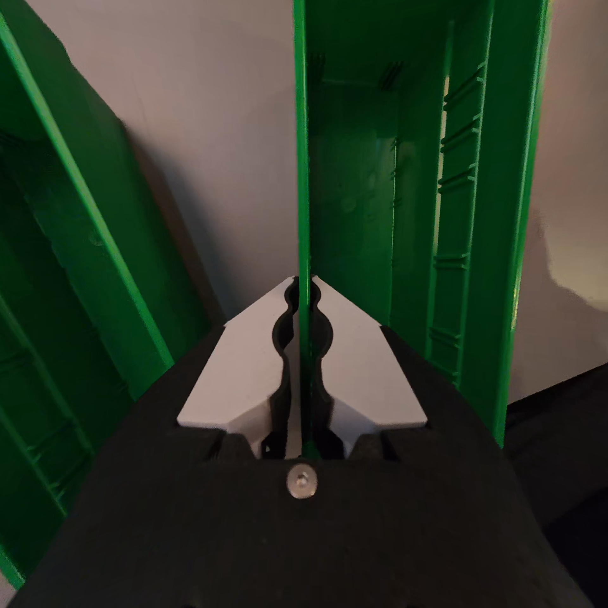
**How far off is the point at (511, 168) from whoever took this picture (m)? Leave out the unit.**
0.122

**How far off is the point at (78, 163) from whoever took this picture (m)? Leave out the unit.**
0.092

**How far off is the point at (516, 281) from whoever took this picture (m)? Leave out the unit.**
0.123

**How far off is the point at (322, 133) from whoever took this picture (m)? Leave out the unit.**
0.189

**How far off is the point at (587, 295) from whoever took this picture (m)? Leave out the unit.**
0.245

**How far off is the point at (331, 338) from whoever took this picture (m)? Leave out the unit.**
0.090

